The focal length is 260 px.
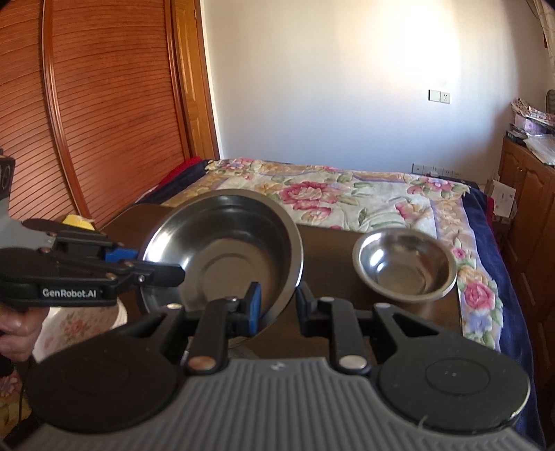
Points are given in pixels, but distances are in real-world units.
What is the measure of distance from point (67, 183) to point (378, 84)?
1.944 meters

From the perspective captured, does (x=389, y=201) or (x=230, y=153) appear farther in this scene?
(x=230, y=153)

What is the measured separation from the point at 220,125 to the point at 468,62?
219.9cm

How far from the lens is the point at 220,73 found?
194.7cm

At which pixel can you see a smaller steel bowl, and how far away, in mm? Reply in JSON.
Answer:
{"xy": [406, 267], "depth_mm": 306}

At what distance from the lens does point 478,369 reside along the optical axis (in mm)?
42

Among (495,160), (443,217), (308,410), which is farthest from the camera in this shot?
(495,160)

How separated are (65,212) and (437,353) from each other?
1.121m

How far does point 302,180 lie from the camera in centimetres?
123.1

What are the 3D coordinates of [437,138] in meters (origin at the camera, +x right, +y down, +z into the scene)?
(1.170, -0.664, 1.561)

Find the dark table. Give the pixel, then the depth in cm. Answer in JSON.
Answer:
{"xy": [315, 346], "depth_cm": 23.7}

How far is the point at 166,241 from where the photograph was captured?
174mm

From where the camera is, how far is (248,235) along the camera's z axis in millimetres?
182

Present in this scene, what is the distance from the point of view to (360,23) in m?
1.339

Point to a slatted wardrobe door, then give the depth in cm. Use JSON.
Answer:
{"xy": [104, 104], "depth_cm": 78.3}

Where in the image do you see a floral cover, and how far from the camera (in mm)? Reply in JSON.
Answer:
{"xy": [347, 198], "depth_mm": 1056}

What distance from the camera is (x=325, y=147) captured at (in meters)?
1.978

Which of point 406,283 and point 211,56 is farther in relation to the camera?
point 211,56

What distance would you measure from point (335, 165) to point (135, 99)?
156.4cm

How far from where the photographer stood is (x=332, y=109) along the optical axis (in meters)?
1.792

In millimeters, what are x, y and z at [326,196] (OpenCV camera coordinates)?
(197, -132, 1074)
